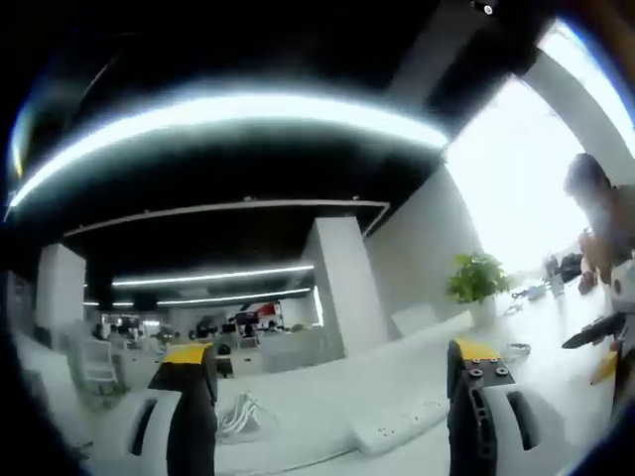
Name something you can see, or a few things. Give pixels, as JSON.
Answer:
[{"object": "power strip", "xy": [402, 424]}]

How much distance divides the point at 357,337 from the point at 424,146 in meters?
2.651

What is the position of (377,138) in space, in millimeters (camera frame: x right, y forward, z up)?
(601, 2177, 1286)

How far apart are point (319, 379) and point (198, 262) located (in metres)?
4.149

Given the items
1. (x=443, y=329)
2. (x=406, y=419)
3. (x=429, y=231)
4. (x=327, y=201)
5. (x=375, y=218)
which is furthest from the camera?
(x=375, y=218)

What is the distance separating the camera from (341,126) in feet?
6.600

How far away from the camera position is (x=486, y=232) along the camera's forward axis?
5.763 feet

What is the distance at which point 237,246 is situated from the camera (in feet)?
11.862

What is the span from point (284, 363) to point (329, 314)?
1568mm

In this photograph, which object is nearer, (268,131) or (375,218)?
(268,131)

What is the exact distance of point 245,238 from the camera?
11.404ft

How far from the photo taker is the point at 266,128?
1.900 metres

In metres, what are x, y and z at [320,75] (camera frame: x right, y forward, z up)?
(-0.045, 1.377, 1.498)

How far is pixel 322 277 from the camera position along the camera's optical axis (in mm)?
3093

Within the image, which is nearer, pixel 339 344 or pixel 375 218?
pixel 339 344

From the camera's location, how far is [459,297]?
852 millimetres

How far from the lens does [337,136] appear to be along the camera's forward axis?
2.133 metres

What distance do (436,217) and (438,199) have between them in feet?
0.776
